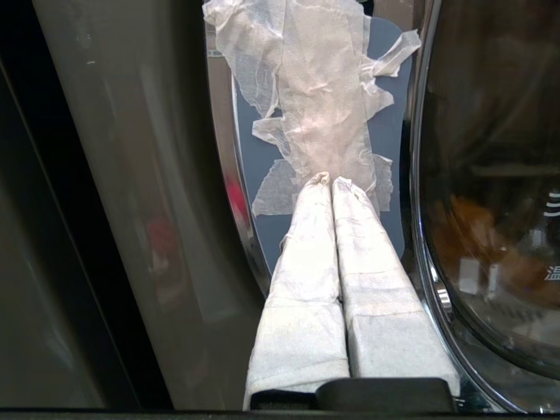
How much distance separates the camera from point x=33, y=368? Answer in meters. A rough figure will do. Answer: 0.23m
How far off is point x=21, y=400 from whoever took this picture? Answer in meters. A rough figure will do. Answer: 0.23m
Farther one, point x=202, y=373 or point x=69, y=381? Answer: point x=69, y=381
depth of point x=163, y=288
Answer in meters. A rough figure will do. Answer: 0.22m
